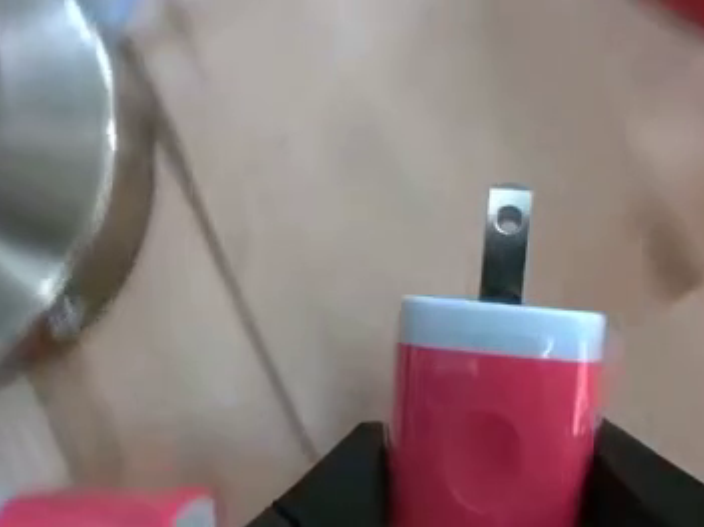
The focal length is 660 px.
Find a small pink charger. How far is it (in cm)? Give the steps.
Pixel: (494, 441)
Endpoints: (397, 360), (599, 383)
Size in pixels = √((599 - 397)² + (383 - 360)²) = 203 px
Real size ≈ 2.9 cm
Depth = focal length × real size / size in pixels = 660 × 2.9 / 203 = 9.4 cm
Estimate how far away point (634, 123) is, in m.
0.15
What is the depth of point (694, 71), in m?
0.15
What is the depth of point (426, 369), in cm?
9.6
